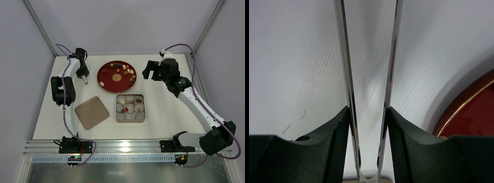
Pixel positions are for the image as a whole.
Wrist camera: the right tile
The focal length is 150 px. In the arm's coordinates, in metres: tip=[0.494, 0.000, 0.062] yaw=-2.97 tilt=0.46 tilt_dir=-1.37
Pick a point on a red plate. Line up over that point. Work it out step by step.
Red plate: at (474, 110)
Spot straight below the gripper: (369, 92)
Gap right in the picture ~ 0.138 m
Gap up in the picture ~ -0.023 m
Picture right, in the arm's axes = (cos(yaw), sin(yaw)) = (cos(-2.97), sin(-2.97)) = (-0.985, -0.171)
Picture up, in the arm's axes = (-sin(yaw), cos(yaw)) = (0.171, -0.985)
Move = gap right * picture right + gap up * picture up = 0.138 * (-0.985, -0.171) + (-0.023) * (0.171, -0.985) = (-0.140, -0.001) m
Goal = tip + move = (0.494, 0.000) + (-0.140, -0.001) = (0.354, -0.001) m
Distance to move = sqrt((-0.140)**2 + (-0.001)**2) = 0.140 m
Lined up before moving (within 0.02 m)? 0.140 >= 0.02, so no
